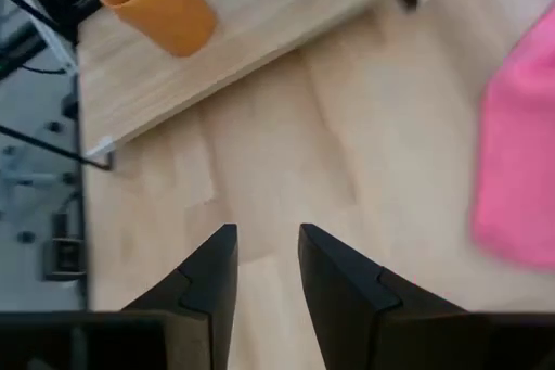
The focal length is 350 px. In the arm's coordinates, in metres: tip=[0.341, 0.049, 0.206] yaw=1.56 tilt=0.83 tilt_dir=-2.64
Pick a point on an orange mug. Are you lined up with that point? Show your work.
Orange mug: pixel (159, 5)
Going straight down, the gripper lands at: (377, 276)
Offset right in the image ≈ -0.143 m
Offset up in the image ≈ 0.239 m
Image right, in the arm's axes = (cos(yaw), sin(yaw)) = (cos(1.56), sin(1.56)) = (0.011, 1.000)
Image up, in the arm's axes = (-sin(yaw), cos(yaw)) = (-1.000, 0.011)
Move = offset right × image right + offset up × image up = -0.143 × (0.011, 1.000) + 0.239 × (-1.000, 0.011) = (-0.241, -0.140) m
Target = tip + move = (0.341, 0.049) + (-0.241, -0.140) = (0.100, -0.091) m
Distance to move = √((-0.241)² + (-0.140)²) = 0.279 m
Lined up (within 0.02 m)? 0.279 ≥ 0.02, so no
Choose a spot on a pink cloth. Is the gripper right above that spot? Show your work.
Pink cloth: pixel (530, 219)
Going straight down, the gripper lands at: (377, 276)
Offset right in the image ≈ 0.110 m
Offset up in the image ≈ 0.035 m
Image right, in the arm's axes = (cos(yaw), sin(yaw)) = (cos(1.56), sin(1.56)) = (0.011, 1.000)
Image up, in the arm's axes = (-sin(yaw), cos(yaw)) = (-1.000, 0.011)
Move = offset right × image right + offset up × image up = 0.110 × (0.011, 1.000) + 0.035 × (-1.000, 0.011) = (-0.034, 0.110) m
Target = tip + move = (0.341, 0.049) + (-0.034, 0.110) = (0.307, 0.159) m
Distance to move = √((-0.034)² + 0.110²) = 0.115 m
Lined up (within 0.02 m)? 0.115 ≥ 0.02, so no
